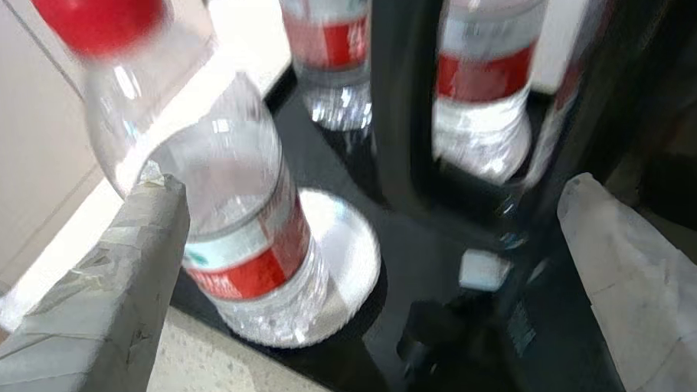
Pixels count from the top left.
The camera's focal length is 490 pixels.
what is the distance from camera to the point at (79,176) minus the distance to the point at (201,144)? about 1.241 m
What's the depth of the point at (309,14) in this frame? about 0.267 m
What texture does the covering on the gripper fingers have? Wrinkled, like layers of tape
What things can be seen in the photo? Plastic bottles, a red cap, a round pale disc, a black surface, a black handle-like part, gripper fingers
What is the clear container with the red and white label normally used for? Holding drinks
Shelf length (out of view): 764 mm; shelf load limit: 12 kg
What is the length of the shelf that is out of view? The shelf is 764 mm long.
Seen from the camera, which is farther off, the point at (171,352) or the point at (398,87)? the point at (171,352)
